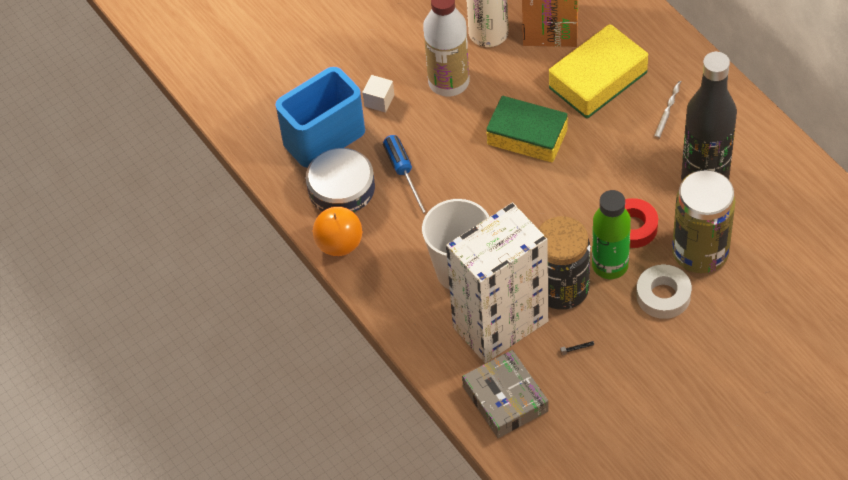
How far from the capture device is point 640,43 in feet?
8.847

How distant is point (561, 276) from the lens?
2406 millimetres

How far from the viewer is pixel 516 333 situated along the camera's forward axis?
2433 mm

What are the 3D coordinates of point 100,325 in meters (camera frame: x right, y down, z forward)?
(-0.533, 0.141, 3.379)

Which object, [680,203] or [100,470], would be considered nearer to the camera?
[680,203]

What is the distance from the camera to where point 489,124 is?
2593mm

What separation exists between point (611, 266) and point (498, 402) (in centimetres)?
22.9

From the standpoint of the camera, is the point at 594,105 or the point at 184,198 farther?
the point at 184,198

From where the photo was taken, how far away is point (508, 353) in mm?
2413

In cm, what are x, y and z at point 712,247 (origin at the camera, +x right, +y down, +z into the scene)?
(34.3, 0.9, 244.0)

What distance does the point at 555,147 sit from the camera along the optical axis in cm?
258.2

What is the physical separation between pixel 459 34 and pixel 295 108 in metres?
0.228

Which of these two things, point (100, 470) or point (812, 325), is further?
point (100, 470)

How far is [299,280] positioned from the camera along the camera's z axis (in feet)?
11.176

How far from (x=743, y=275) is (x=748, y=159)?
0.573 ft

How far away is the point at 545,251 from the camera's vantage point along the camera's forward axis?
2.335 m

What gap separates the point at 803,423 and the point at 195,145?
4.975 feet
